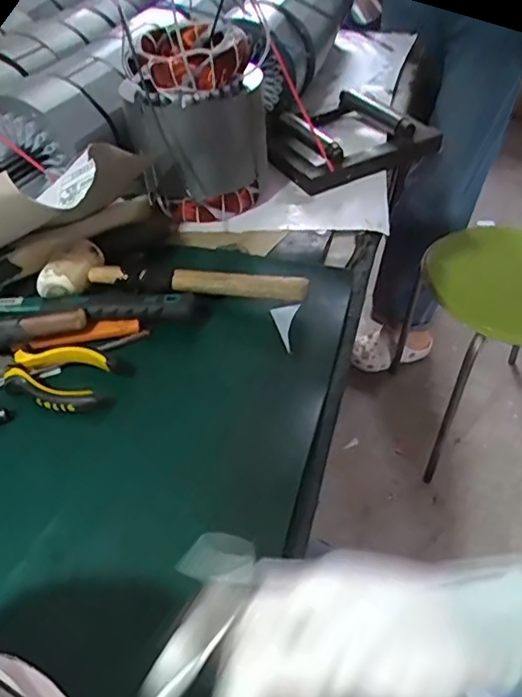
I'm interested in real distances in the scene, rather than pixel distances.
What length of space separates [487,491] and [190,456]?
1.06 metres

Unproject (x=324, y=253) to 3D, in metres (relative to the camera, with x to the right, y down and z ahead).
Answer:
(0.071, -0.105, 0.625)

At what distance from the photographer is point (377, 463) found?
1362mm

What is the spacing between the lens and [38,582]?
37.2 cm

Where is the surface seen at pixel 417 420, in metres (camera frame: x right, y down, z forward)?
(0.412, 0.189, 1.481)

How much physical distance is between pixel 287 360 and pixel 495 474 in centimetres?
101.0

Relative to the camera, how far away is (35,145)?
600mm

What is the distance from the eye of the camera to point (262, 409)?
0.48 metres

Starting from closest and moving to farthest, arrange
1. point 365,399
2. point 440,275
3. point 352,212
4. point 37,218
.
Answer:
point 37,218 → point 352,212 → point 440,275 → point 365,399

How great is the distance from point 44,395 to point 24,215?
0.15m

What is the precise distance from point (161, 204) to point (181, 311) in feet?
0.74

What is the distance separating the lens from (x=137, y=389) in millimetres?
488

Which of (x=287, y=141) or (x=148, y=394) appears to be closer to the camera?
(x=148, y=394)

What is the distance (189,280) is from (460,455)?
1.15m

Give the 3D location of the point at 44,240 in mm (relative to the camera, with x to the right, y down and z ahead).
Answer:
(-216, -107, 560)

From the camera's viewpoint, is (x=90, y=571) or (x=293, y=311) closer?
(x=90, y=571)

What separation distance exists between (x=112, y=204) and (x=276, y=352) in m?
0.30

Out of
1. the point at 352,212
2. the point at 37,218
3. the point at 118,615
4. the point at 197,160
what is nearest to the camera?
the point at 118,615

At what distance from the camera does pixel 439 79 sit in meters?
1.33

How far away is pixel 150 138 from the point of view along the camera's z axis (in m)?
0.59

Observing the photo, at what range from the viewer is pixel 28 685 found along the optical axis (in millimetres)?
315

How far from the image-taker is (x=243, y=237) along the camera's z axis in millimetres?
637

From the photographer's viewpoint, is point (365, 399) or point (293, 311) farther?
point (365, 399)
